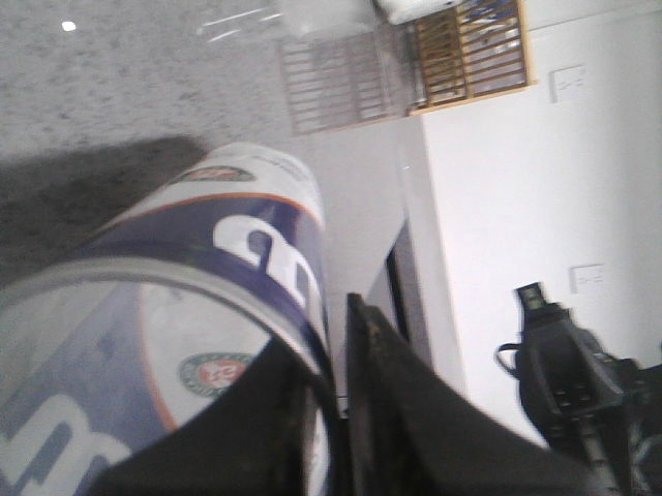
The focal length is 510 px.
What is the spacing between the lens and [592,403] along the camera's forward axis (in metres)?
0.29

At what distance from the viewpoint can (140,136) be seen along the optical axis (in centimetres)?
23.0

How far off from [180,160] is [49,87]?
0.08 m

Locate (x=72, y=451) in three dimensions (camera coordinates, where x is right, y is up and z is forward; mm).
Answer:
(-63, -55, 125)

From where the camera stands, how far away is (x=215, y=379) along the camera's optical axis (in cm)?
15.4

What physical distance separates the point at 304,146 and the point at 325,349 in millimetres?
349

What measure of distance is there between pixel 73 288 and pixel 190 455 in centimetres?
8.2

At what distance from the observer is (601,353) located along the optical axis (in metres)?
0.30

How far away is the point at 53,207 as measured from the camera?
0.18 meters

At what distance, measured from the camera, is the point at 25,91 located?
0.571 ft

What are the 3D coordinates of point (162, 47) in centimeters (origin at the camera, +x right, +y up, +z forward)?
(-8.4, 8.8, 25.3)

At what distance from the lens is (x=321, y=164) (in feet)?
1.56

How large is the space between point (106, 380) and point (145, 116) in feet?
0.43

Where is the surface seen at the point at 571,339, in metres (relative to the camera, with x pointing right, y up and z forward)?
(0.136, -0.065, 0.291)

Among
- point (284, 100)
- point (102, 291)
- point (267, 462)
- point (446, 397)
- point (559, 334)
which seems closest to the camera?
point (267, 462)

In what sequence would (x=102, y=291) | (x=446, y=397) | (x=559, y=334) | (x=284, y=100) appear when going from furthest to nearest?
1. (x=284, y=100)
2. (x=559, y=334)
3. (x=102, y=291)
4. (x=446, y=397)

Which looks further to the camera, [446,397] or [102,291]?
[102,291]

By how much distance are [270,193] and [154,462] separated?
0.326 feet

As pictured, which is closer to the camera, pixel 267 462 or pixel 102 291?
pixel 267 462

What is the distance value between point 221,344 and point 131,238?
0.227ft

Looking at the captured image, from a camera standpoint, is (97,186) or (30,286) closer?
(30,286)

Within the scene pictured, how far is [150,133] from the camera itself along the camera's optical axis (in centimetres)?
23.8

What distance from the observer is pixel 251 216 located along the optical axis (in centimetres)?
12.5
